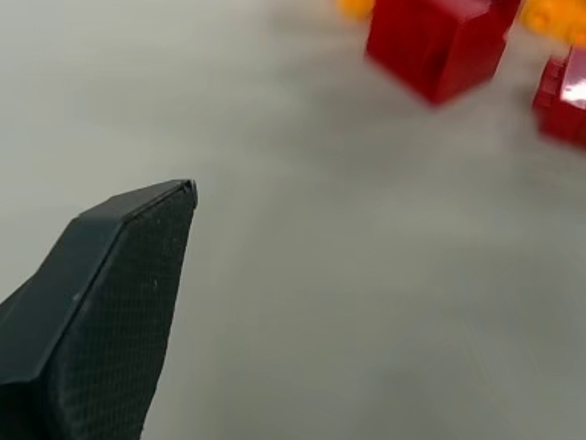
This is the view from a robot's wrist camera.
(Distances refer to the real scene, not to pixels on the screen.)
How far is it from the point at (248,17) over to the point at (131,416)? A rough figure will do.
Looks like 156 mm.

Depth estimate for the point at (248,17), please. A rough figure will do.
Around 203 mm.

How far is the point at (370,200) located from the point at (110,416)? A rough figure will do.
My estimate is 91 mm.

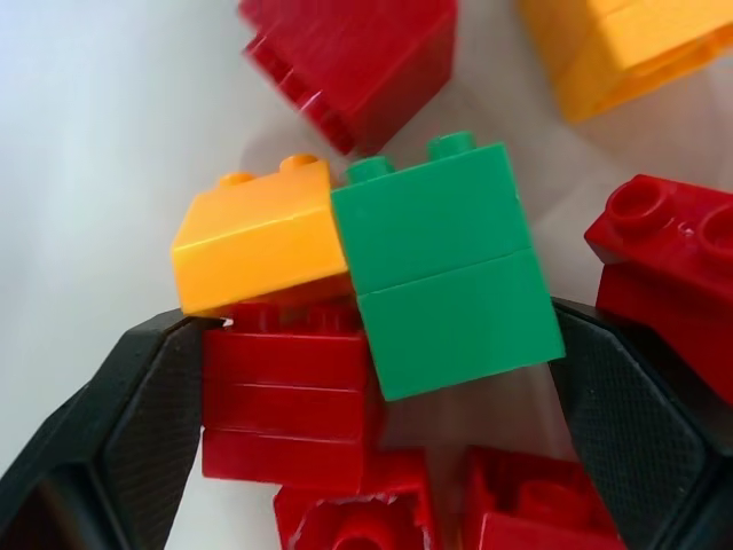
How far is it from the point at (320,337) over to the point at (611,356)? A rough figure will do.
Looks like 48 mm.

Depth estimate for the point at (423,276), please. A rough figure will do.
Around 77 mm.

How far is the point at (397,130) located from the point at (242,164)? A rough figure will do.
My estimate is 39 mm.

